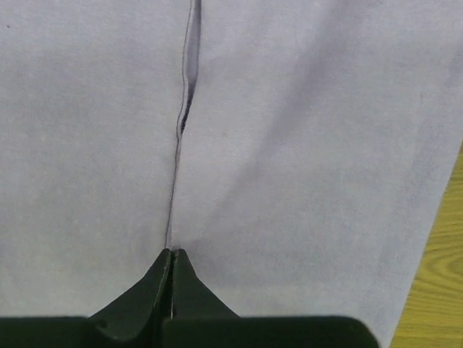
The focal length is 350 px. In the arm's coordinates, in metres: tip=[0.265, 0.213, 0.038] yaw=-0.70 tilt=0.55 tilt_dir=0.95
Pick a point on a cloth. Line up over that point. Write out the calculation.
Cloth: at (298, 184)
Where the gripper would land: (176, 238)
Offset right in the image: about 0.056 m
Offset up in the image: about 0.027 m
Image right, in the arm's axes = (cos(yaw), sin(yaw)) = (cos(-0.70), sin(-0.70)) = (0.765, -0.644)
Image up, in the arm's axes = (-sin(yaw), cos(yaw)) = (0.644, 0.765)
Move = offset right * image right + offset up * image up = 0.056 * (0.765, -0.644) + 0.027 * (0.644, 0.765) = (0.060, -0.015) m
New position = tip + move = (0.265, 0.213) + (0.060, -0.015) = (0.325, 0.198) m
Length of the move = sqrt(0.060^2 + (-0.015)^2) = 0.062 m
Already lined up (within 0.02 m)? 0.062 >= 0.02, so no
